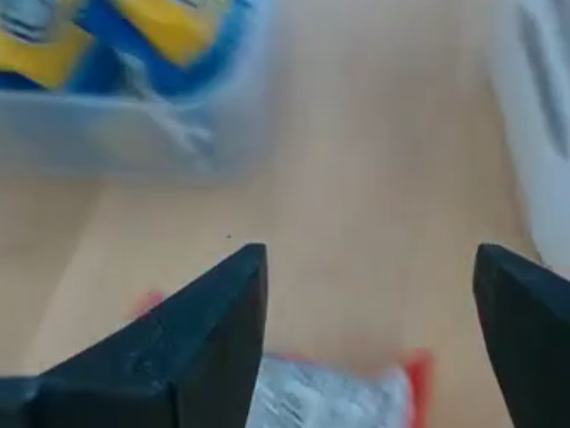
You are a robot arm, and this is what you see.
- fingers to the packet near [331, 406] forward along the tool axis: 2 in
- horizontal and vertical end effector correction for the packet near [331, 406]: Left by 0 in, then down by 3 in
